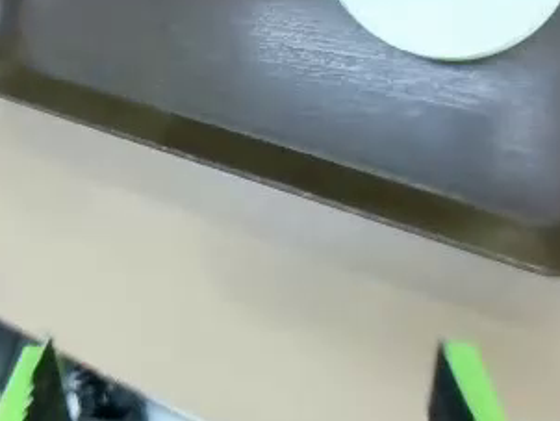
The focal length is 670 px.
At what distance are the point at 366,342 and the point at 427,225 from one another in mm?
81

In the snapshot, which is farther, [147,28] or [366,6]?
[147,28]

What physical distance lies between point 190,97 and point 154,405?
327mm

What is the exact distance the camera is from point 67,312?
42.8 cm

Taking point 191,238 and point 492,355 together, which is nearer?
point 492,355

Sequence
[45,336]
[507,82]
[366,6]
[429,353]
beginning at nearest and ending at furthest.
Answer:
[366,6] → [507,82] → [429,353] → [45,336]

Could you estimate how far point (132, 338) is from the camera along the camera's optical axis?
415 mm

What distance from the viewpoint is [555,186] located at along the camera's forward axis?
12.80 inches

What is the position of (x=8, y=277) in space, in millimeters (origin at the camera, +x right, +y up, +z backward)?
(-188, -48, -441)

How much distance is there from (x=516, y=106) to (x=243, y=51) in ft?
0.49

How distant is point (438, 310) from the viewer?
0.35 meters

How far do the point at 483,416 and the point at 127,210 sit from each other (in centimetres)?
32.2

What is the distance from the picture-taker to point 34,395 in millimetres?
120

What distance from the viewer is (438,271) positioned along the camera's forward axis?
35.2cm

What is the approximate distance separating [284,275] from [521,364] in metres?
0.14

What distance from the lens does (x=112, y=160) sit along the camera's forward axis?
0.40 metres

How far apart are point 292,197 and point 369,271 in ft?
0.19

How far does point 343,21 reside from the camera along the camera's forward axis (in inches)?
13.67

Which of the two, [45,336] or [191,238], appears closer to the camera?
[191,238]

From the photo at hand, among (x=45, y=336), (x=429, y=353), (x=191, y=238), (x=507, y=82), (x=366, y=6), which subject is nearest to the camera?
(x=366, y=6)

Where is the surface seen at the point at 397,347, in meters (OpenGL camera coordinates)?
(0.065, -0.076, -0.363)

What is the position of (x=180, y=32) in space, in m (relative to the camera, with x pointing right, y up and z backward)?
(-0.057, 0.103, -0.376)

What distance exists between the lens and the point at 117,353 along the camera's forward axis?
420 mm
